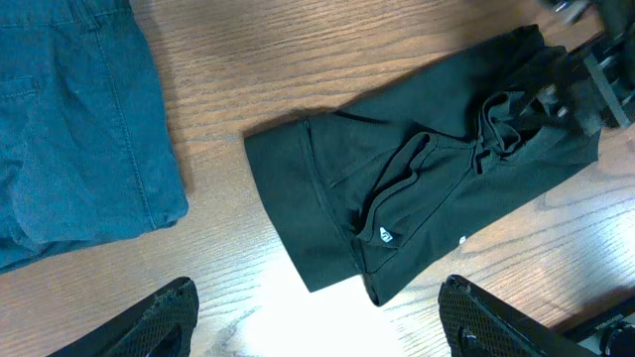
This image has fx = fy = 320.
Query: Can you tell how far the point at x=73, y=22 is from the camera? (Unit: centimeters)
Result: 27.3 cm
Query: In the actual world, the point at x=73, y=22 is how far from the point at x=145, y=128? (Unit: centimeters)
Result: 10.5 cm
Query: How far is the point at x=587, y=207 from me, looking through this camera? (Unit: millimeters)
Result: 446 mm
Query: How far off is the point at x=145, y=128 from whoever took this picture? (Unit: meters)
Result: 0.286 m
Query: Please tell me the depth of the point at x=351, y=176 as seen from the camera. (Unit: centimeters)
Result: 36.5 cm
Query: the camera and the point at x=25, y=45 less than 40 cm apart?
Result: yep
